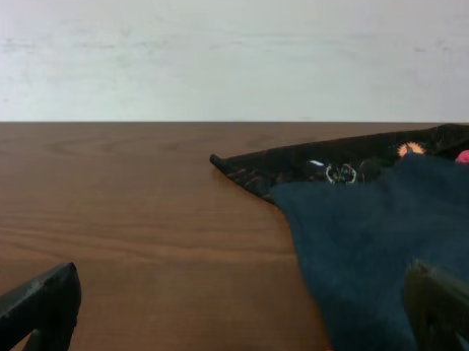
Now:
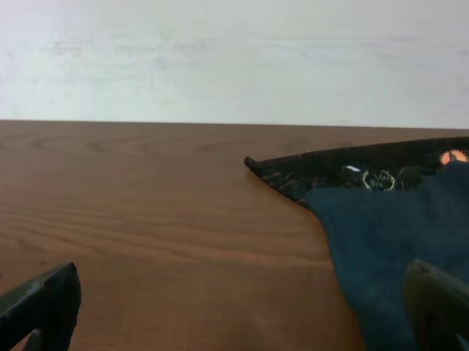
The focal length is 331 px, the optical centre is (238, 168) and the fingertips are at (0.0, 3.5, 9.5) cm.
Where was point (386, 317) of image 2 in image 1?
[347, 305]
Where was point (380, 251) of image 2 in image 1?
[342, 242]
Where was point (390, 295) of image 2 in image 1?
[351, 284]
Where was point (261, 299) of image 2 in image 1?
[227, 296]
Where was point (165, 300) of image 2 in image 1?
[130, 303]
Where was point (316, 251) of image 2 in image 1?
[281, 245]
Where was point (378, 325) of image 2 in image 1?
[340, 314]
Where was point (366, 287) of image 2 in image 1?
[330, 278]
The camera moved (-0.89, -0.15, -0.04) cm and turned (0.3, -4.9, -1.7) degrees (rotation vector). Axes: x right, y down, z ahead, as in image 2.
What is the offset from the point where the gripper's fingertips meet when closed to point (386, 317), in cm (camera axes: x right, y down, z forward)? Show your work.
Same point in image 1: (347, 305)
Lens distortion: small
Without the rotation = (347, 305) rotated by (-0.3, 4.9, 1.7) degrees = (375, 315)
Parallax in x = 375 - 386 = -11 px
Pixels from centre = 375 - 238 = 137 px
Depth = (focal length × move right - pixels from centre × move ahead) / parallax = (331 × (-0.89) - 137 × (-0.04)) / (-11) = (-294.59 - (-5.48)) / (-11) = -289.11 / (-11) = 26.3 cm
Right of the camera ≈ 11.9 cm
Down from the camera ≈ 12.1 cm
Offset = (right, down, depth) - fingertips = (11.9, 12.1, 26.3) - (0.0, 3.5, 9.5) = (11.9, 8.6, 16.8) cm
Is that point where the fingertips would close? no
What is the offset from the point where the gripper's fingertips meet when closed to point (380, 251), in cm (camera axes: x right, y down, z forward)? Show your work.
Same point in image 1: (342, 242)
Lens distortion: small
Without the rotation = (342, 242) rotated by (-0.3, 4.9, 1.7) degrees = (372, 250)
Parallax in x = 372 - 380 = -8 px, too small to triangulate
Depth by eye ≈ 32.1 cm
Right of the camera = (x - centre x) × depth / focal length = (380 - 238) × 32.1 / 331 = 13.8 cm
Down from the camera = (y - centre y) × depth / focal length = (251 - 168) × 32.1 / 331 = 8.0 cm
Offset = (right, down, depth) - fingertips = (13.8, 8.0, 32.1) - (0.0, 3.5, 9.5) = (13.8, 4.5, 22.6) cm
Is that point where the fingertips would close? no
